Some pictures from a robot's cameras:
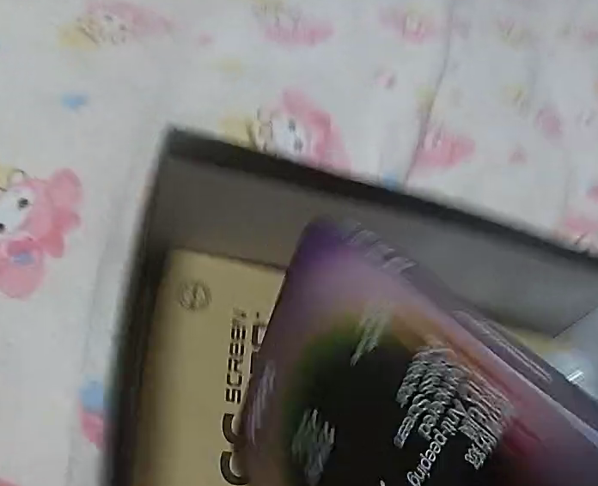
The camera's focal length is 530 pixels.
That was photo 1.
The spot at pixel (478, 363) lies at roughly 106 mm from the camera.
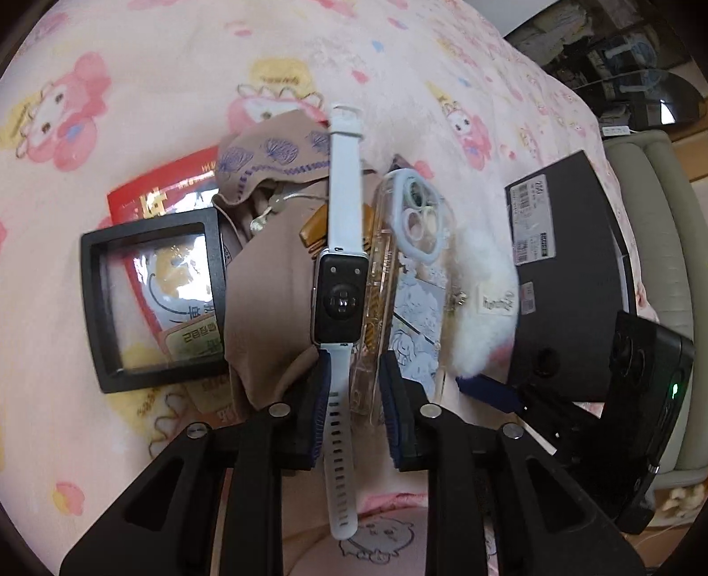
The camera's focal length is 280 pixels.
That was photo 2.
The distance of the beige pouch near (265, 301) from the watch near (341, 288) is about 29 mm.
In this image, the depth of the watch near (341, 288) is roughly 103 mm.
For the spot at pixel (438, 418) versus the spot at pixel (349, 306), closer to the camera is the spot at pixel (438, 418).
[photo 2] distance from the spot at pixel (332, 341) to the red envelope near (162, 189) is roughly 95 mm
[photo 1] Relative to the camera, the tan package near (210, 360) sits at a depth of 230 mm.
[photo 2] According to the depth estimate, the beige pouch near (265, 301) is 88 mm from the camera.
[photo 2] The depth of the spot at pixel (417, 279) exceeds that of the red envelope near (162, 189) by 47 mm.
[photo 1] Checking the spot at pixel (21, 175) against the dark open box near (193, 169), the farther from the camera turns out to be the spot at pixel (21, 175).
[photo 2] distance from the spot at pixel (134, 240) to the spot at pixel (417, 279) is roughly 134 mm
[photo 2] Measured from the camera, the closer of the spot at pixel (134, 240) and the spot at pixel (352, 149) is the spot at pixel (134, 240).
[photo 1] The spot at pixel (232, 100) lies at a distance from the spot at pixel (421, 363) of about 298 mm.
